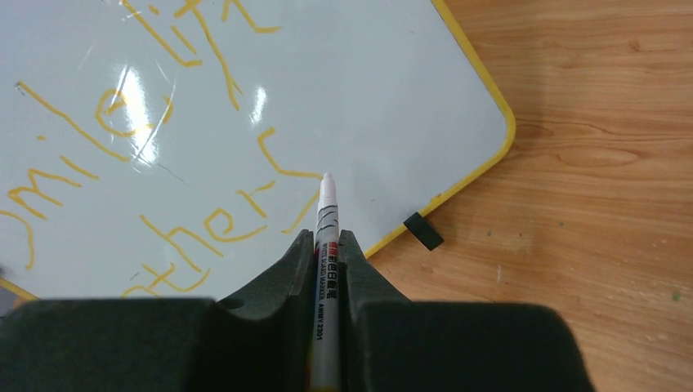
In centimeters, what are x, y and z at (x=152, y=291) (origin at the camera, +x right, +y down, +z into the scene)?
(-14.5, 7.4, 26.5)

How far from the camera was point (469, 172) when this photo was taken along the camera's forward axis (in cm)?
23.9

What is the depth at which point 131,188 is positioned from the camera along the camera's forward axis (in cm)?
23.0

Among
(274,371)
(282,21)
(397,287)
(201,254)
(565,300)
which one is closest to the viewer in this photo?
(274,371)

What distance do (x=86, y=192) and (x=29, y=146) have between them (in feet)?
0.13

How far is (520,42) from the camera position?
28.0cm

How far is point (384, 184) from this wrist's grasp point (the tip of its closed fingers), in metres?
0.10

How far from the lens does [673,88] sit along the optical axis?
0.22 meters

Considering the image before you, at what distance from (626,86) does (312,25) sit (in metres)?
0.21

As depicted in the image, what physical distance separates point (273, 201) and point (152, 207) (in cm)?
8.2

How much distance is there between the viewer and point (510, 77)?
0.28 m

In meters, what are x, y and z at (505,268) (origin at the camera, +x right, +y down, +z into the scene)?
(0.111, 0.051, 0.240)

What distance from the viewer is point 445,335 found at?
3.3 cm

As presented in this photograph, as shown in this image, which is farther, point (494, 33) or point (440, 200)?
point (494, 33)

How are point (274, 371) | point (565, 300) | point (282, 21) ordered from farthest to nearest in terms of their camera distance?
point (565, 300)
point (282, 21)
point (274, 371)

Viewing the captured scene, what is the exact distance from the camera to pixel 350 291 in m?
0.09

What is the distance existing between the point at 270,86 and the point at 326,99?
0.03 meters

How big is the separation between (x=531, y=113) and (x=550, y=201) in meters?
0.07

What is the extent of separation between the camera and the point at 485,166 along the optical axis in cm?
23.7

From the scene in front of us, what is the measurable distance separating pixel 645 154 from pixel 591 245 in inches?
2.60

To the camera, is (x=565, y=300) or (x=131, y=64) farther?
(x=565, y=300)

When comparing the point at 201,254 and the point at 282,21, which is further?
the point at 201,254

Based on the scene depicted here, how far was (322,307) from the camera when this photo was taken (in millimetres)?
98

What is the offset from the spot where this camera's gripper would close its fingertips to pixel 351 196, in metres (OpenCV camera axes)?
(0.012, -0.018, 0.092)

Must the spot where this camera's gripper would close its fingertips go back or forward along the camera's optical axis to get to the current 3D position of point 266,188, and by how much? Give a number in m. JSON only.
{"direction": "forward", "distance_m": 0.086}

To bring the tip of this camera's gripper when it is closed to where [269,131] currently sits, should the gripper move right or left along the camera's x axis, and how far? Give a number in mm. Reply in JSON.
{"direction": "left", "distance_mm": 40}

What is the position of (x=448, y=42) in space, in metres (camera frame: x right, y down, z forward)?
(0.061, -0.087, 0.202)
